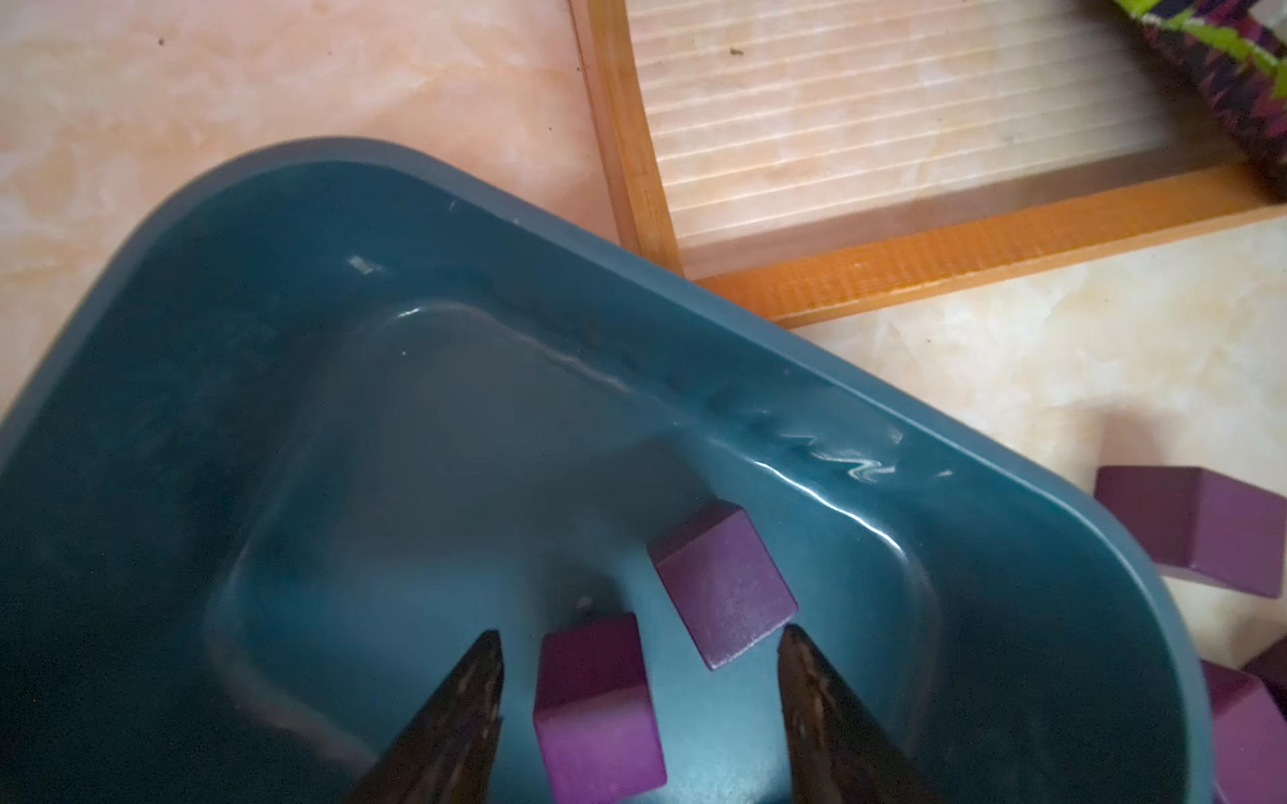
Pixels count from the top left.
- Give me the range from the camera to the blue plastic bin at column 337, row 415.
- About 15.0cm
